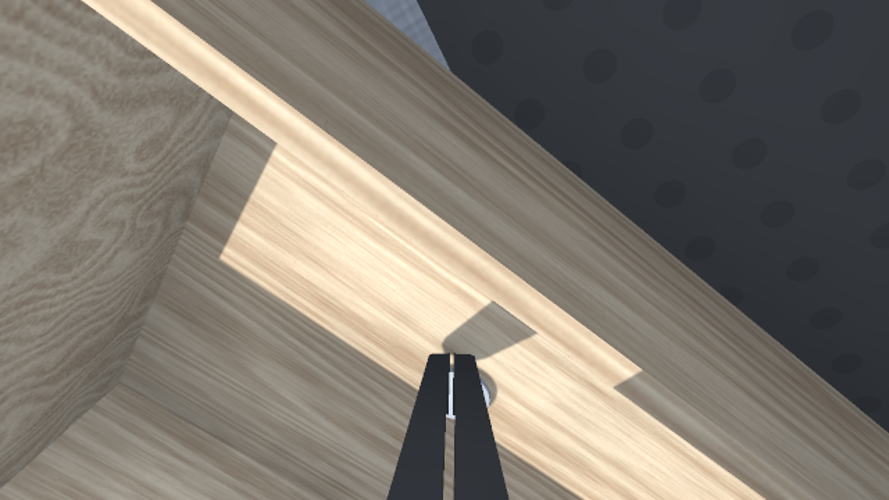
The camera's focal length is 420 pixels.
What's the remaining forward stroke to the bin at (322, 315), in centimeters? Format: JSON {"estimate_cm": 0.6}
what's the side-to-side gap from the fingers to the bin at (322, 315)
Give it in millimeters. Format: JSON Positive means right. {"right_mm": -41}
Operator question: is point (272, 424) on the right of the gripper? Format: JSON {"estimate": false}
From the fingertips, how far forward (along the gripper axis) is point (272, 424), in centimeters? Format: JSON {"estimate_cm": 1.9}
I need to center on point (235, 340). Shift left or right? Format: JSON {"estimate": "left"}
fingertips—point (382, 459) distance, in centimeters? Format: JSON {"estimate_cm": 6.4}
